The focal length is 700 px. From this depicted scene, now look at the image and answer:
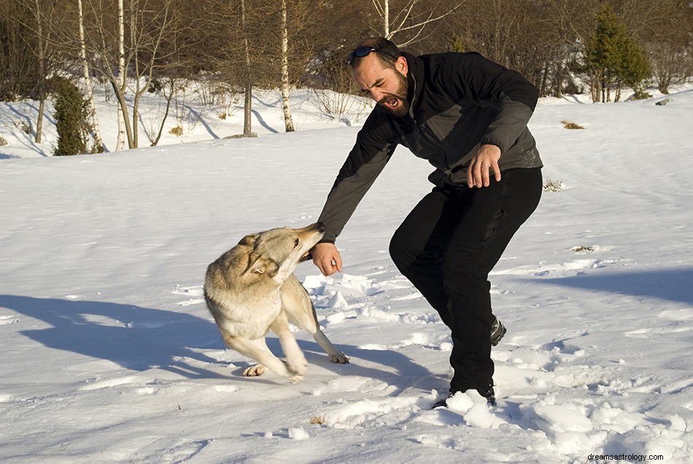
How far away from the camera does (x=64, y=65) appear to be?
31.7 metres

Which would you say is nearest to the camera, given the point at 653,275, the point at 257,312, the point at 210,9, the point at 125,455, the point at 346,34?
the point at 125,455

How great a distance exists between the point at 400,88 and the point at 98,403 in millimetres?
2185

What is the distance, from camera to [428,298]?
12.5ft

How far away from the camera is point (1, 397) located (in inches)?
150

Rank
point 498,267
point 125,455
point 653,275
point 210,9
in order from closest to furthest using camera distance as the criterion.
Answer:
point 125,455, point 653,275, point 498,267, point 210,9

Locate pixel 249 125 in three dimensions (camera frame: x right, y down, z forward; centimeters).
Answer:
(-388, -429, 2820)

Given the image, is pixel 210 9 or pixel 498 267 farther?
pixel 210 9

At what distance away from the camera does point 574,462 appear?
2465 mm

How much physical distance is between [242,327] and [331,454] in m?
1.55

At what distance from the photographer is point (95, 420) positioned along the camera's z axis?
3.24 m

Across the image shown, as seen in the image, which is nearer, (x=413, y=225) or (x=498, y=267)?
(x=413, y=225)

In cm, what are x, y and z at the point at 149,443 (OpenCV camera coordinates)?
(-81, 87, 288)

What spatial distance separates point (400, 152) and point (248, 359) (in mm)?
14804

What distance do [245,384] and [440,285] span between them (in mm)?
1275

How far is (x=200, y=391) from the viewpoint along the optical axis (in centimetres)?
371

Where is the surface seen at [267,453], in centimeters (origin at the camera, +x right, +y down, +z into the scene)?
(-30, 84, 265)

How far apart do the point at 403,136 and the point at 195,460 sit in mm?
2016

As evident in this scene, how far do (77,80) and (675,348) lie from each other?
107 ft

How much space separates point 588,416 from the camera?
2.90 meters

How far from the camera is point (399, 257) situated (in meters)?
3.79

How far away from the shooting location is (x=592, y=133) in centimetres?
1988
